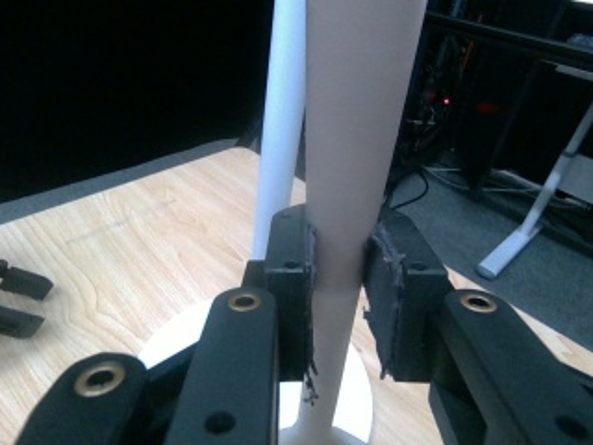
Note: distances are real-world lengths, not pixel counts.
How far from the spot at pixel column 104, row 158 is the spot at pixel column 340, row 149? Around 1.5 meters.
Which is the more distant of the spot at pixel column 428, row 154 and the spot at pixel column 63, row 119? The spot at pixel column 428, row 154.
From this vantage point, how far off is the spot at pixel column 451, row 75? Around 2.0 meters.
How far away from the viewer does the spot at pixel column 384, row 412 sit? Around 0.4 meters.
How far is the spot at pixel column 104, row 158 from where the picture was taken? Around 1.4 meters.
